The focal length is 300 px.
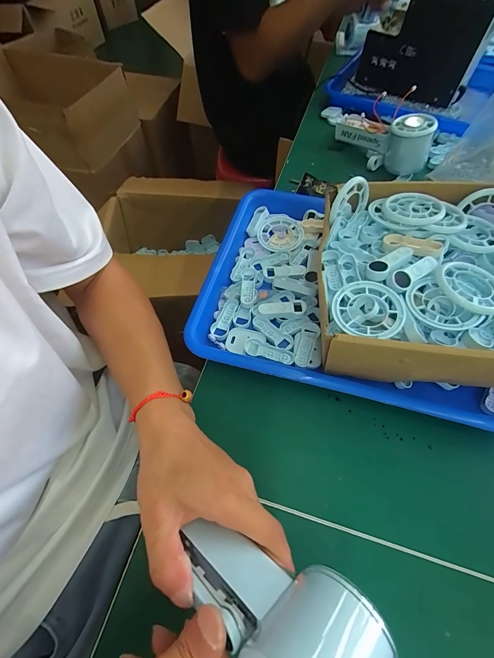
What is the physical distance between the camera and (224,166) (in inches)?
35.37

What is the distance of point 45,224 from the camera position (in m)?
0.214

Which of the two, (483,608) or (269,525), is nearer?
(269,525)

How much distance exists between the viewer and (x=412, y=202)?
30.6cm

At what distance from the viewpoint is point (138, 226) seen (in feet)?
2.644

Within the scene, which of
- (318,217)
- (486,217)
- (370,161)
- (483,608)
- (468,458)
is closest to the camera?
(483,608)

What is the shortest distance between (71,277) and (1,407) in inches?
4.72

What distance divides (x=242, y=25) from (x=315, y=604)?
2.728 ft

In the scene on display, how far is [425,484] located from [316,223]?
300 mm

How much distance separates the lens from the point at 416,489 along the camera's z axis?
0.826ft

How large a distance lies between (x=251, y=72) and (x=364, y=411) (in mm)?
694

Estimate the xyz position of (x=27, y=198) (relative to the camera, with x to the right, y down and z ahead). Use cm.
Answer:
(-14.6, -8.7, 20.1)

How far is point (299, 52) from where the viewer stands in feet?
2.781

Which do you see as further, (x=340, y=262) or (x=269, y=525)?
(x=340, y=262)

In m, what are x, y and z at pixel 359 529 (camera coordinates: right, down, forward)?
(0.088, 0.158, 0.237)

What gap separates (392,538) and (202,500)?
0.158 m

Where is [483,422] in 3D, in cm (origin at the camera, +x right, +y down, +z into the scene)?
(19.5, 7.8, 24.9)

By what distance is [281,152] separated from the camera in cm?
68.7

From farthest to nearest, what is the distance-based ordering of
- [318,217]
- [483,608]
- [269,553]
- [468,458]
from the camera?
[318,217], [468,458], [483,608], [269,553]

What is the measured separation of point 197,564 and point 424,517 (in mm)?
182

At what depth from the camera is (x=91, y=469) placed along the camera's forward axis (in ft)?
0.943

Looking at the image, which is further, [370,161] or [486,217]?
[370,161]

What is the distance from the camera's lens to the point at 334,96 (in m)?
0.532
